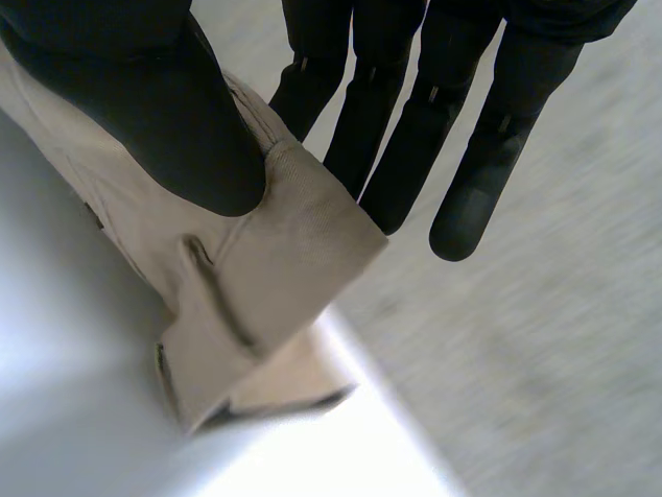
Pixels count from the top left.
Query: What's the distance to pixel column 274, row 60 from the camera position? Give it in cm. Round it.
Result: Depth: 64 centimetres.
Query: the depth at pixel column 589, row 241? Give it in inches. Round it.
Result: 19 inches.
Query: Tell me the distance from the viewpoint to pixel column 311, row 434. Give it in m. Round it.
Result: It's 0.38 metres away.
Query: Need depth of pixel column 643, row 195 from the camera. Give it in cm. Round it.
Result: That's 48 centimetres.
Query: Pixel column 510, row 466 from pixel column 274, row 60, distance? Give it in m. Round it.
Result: About 0.66 metres apart.
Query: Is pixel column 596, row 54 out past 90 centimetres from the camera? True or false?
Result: False
